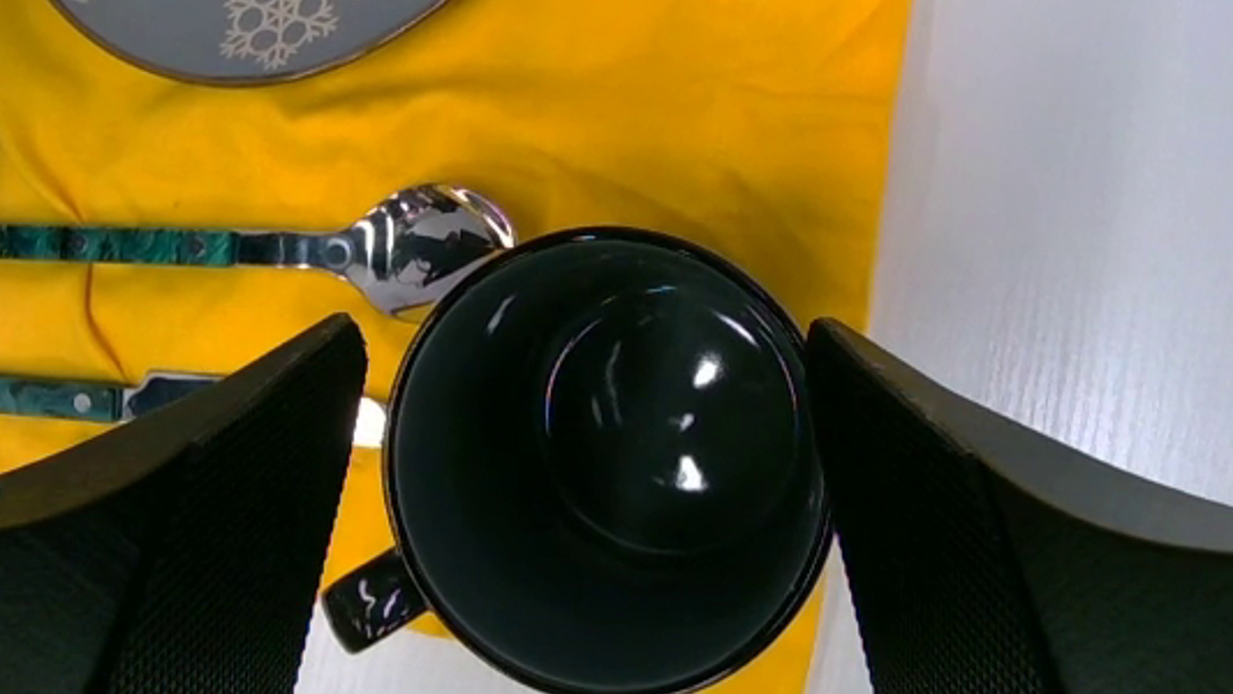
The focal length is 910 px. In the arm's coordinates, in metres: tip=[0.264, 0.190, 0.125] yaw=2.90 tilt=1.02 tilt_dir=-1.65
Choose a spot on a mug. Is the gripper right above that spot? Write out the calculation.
Mug: at (609, 507)
Spot straight below the gripper: (679, 343)
Offset right in the image ≈ -0.020 m
Offset up in the image ≈ -0.045 m
Image right, in the arm's axes = (cos(yaw), sin(yaw)) = (cos(2.90), sin(2.90)) = (-0.971, 0.239)
Image up, in the arm's axes = (-sin(yaw), cos(yaw)) = (-0.239, -0.971)
Move = offset right × image right + offset up × image up = -0.020 × (-0.971, 0.239) + (-0.045) × (-0.239, -0.971) = (0.030, 0.039) m
Goal = tip + move = (0.264, 0.190) + (0.030, 0.039) = (0.294, 0.229) m
Distance to move = √(0.030² + 0.039²) = 0.049 m
Lined up (within 0.02 m)? 0.049 ≥ 0.02, so no
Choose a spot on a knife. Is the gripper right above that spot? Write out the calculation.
Knife: at (100, 403)
Spot straight below the gripper: (679, 343)
Offset right in the image ≈ -0.188 m
Offset up in the image ≈ -0.022 m
Image right, in the arm's axes = (cos(yaw), sin(yaw)) = (cos(2.90), sin(2.90)) = (-0.971, 0.239)
Image up, in the arm's axes = (-sin(yaw), cos(yaw)) = (-0.239, -0.971)
Move = offset right × image right + offset up × image up = -0.188 × (-0.971, 0.239) + (-0.022) × (-0.239, -0.971) = (0.188, -0.024) m
Goal = tip + move = (0.264, 0.190) + (0.188, -0.024) = (0.452, 0.166) m
Distance to move = √(0.188² + (-0.024)²) = 0.190 m
Lined up (within 0.02 m)? 0.190 ≥ 0.02, so no
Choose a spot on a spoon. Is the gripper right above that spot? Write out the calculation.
Spoon: at (431, 232)
Spot straight below the gripper: (679, 343)
Offset right in the image ≈ -0.071 m
Offset up in the image ≈ 0.031 m
Image right, in the arm's axes = (cos(yaw), sin(yaw)) = (cos(2.90), sin(2.90)) = (-0.971, 0.239)
Image up, in the arm's axes = (-sin(yaw), cos(yaw)) = (-0.239, -0.971)
Move = offset right × image right + offset up × image up = -0.071 × (-0.971, 0.239) + 0.031 × (-0.239, -0.971) = (0.062, -0.047) m
Goal = tip + move = (0.264, 0.190) + (0.062, -0.047) = (0.326, 0.143) m
Distance to move = √(0.062² + (-0.047)²) = 0.078 m
Lined up (within 0.02 m)? 0.078 ≥ 0.02, so no
